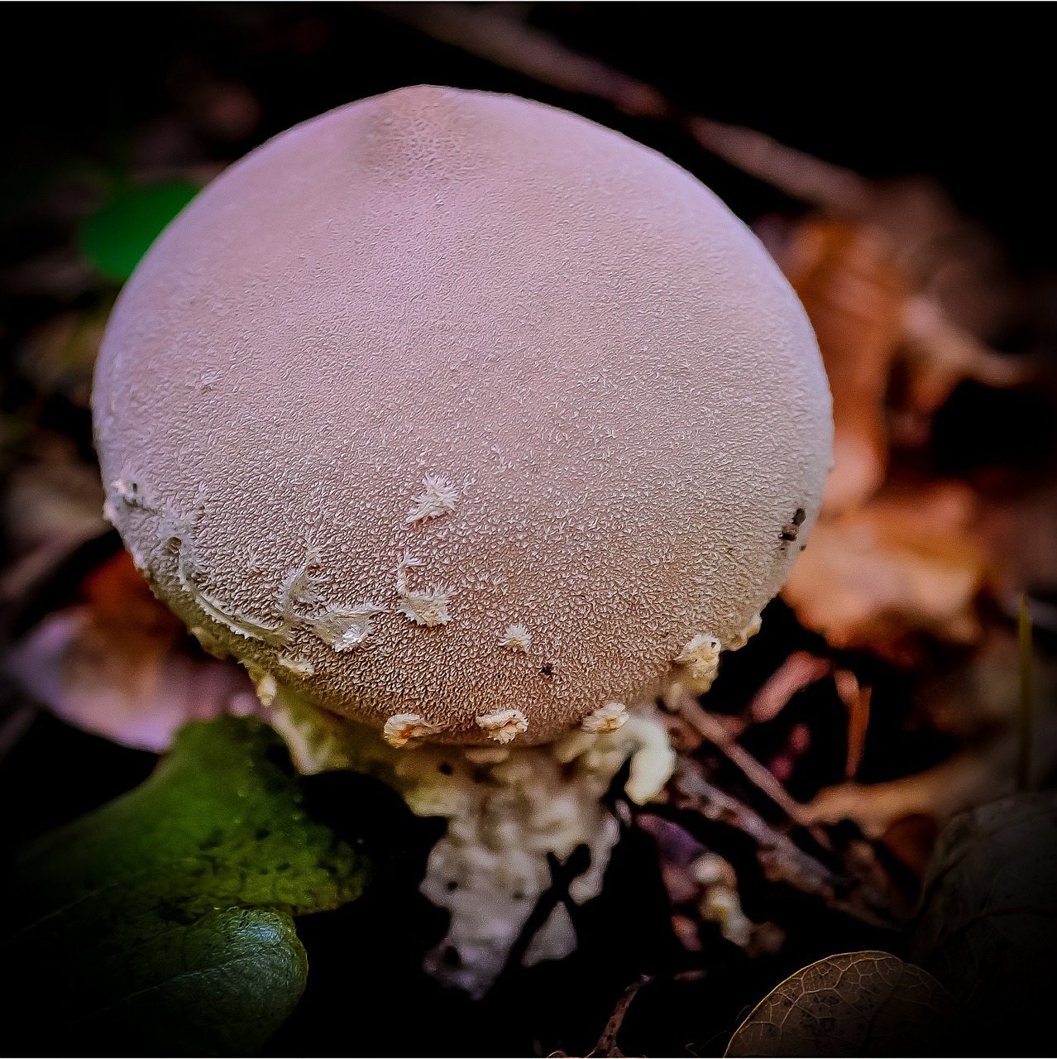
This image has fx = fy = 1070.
(1) To grasp the dried brown leaf @ [895, 571], what opening width is needed? I need it in centimeters.
Solution: Somewhere near 2.5 cm.
(2) 2 cm of clearance, enough for the mushroom base?
Solution: no
(3) Give the depth of the dried brown leaf @ [895, 571] relative to the camera. I need it in centimeters.
Solution: It's roughly 14.1 cm from the lens.
(4) Distance of the thin twig @ [756, 828] from the lens? I need it in centimeters.
Solution: Estimated at 11.1 cm.
